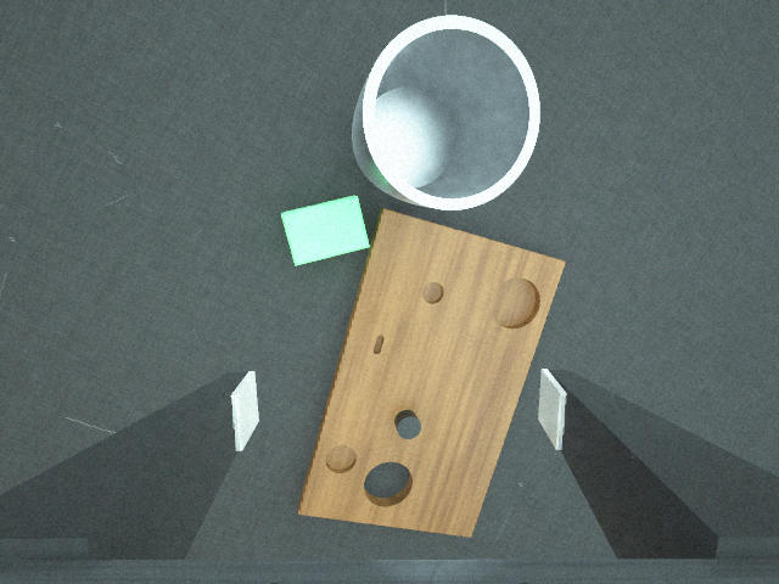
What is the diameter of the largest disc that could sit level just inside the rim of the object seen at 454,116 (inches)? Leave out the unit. 2.3
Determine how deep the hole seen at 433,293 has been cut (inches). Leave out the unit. 0.2
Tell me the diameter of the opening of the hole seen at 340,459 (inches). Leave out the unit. 0.7
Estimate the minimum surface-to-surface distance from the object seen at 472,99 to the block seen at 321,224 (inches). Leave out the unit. 0.4
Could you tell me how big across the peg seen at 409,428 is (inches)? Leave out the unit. 0.5
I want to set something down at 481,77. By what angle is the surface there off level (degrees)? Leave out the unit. 88
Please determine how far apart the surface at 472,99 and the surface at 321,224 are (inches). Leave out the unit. 3.6
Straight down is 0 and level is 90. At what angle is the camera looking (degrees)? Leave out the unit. 16
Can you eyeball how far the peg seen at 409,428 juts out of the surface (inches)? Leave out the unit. 0.3
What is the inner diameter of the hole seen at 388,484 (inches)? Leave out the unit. 1.1
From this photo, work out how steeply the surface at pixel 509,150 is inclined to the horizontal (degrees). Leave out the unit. 89
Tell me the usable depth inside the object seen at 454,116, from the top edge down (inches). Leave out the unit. 3.0
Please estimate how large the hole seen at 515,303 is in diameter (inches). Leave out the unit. 1.2
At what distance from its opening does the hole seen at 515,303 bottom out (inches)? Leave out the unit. 0.2
